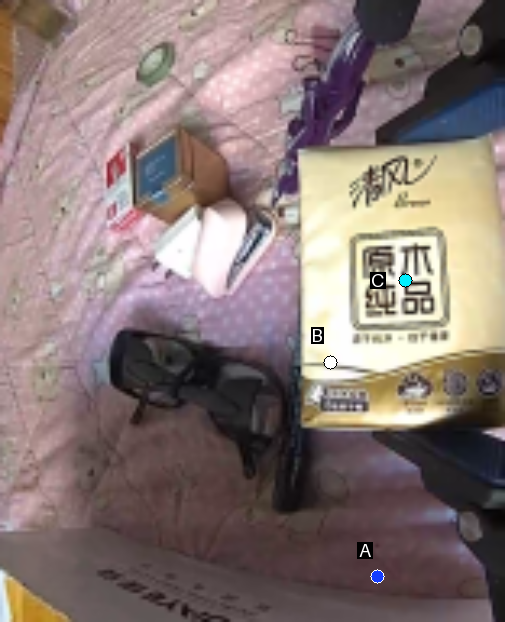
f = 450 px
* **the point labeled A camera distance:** 20.1 centimetres.
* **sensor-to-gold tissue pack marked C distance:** 9.8 centimetres.
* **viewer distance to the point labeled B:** 10.4 centimetres.
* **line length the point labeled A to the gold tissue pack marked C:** 18.2 centimetres.
